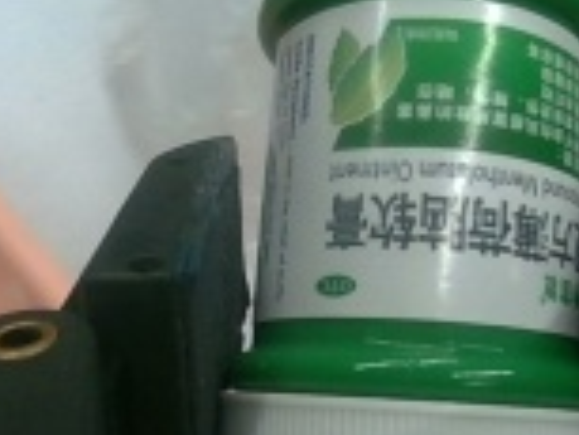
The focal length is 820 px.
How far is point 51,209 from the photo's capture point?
0.279 meters

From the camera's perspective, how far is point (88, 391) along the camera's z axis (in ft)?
0.230

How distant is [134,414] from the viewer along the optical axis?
0.271 ft

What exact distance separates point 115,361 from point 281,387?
0.055 feet

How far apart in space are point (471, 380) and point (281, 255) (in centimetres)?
2.7

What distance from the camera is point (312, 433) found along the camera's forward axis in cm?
8.0

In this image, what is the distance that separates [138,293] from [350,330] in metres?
0.021

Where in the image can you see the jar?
(425, 217)

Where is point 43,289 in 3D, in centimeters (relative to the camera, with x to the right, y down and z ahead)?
(-4.4, 1.3, 15.3)

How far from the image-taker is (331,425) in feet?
0.258

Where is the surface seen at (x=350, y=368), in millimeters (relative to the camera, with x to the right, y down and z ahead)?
(6, 15, 80)

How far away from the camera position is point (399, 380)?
0.077 meters

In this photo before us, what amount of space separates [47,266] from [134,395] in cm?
7.9

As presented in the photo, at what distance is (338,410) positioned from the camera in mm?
78

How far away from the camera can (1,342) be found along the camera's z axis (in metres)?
0.080
